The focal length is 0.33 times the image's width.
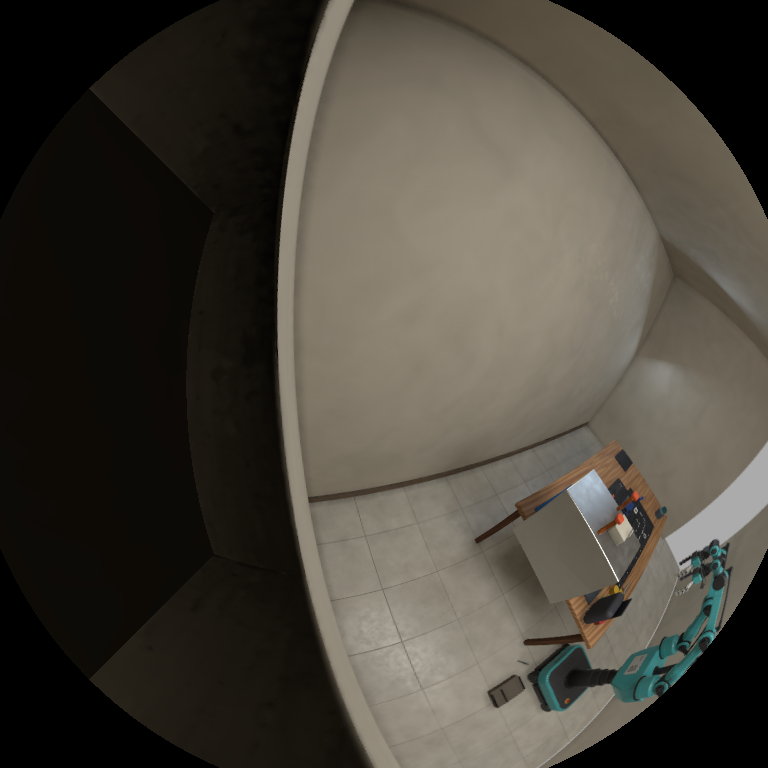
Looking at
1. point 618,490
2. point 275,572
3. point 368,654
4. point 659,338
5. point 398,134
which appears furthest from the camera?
point 659,338

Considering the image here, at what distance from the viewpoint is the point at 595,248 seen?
3.264ft

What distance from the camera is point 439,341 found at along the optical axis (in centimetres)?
114.1

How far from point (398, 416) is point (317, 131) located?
1.37 metres

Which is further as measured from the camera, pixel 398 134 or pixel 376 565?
pixel 376 565

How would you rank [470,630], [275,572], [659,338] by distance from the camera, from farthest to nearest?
[659,338], [470,630], [275,572]

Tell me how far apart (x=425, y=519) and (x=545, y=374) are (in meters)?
1.52

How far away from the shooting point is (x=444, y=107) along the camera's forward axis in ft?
1.48

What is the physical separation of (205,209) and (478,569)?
235.2cm

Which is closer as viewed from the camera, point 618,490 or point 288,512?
point 288,512

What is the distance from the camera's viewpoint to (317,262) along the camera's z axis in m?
0.75

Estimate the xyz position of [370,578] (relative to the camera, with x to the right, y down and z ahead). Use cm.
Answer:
(-9.7, 140.0, 143.4)

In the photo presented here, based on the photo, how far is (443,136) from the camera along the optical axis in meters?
0.53

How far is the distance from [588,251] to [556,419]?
6.726 feet

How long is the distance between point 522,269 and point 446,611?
2240 mm

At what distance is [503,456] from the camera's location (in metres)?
2.47

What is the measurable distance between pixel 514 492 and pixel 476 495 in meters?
0.47

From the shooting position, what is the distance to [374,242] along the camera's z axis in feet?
2.49

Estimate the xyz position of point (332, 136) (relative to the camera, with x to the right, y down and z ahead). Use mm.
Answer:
(-152, -731, 475)

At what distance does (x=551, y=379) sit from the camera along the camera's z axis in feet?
5.79

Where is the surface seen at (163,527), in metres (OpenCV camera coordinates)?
(-0.097, 0.063, 0.067)

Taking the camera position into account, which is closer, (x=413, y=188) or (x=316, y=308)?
(x=413, y=188)

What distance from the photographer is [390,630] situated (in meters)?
1.13
